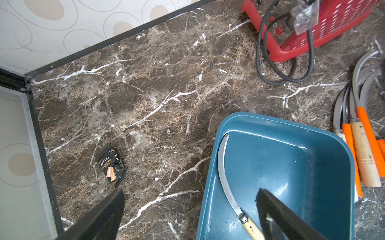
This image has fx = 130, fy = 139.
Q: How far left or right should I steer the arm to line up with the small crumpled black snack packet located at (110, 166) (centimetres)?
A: 17.6 cm to the left
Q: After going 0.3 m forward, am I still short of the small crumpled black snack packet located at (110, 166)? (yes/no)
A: no
